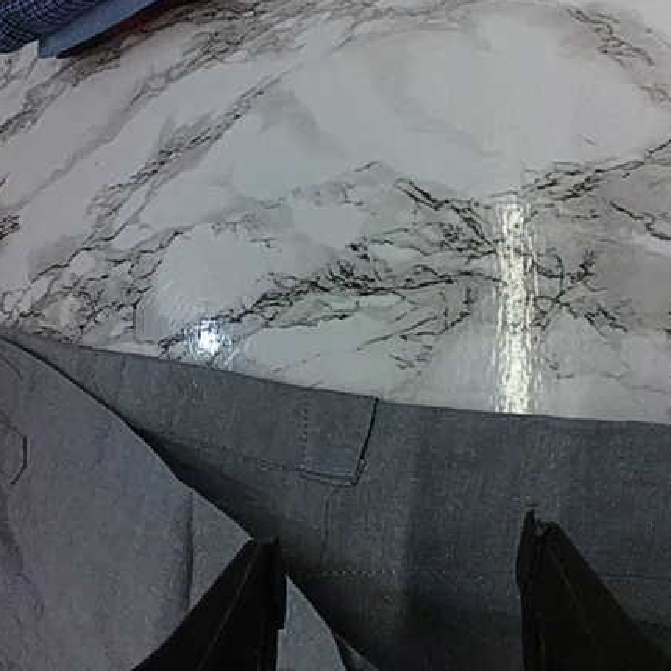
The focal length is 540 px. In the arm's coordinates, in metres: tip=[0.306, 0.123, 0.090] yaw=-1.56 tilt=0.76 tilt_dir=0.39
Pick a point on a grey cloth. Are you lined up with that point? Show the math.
Grey cloth: pixel (551, 468)
Spot straight below the gripper: (464, 505)
Gap right in the image ≈ 0.028 m
Gap up in the image ≈ 0.012 m
Image right, in the arm's axes = (cos(yaw), sin(yaw)) = (cos(-1.56), sin(-1.56)) = (0.011, -1.000)
Image up, in the arm's axes = (-sin(yaw), cos(yaw)) = (1.000, 0.011)
Move = gap right × image right + gap up × image up = 0.028 × (0.011, -1.000) + 0.012 × (1.000, 0.011) = (0.012, -0.028) m
New position = tip + move = (0.306, 0.123) + (0.012, -0.028) = (0.318, 0.095) m
Distance to move = √(0.012² + (-0.028)²) = 0.030 m
Lined up (within 0.02 m)? 0.030 ≥ 0.02, so no
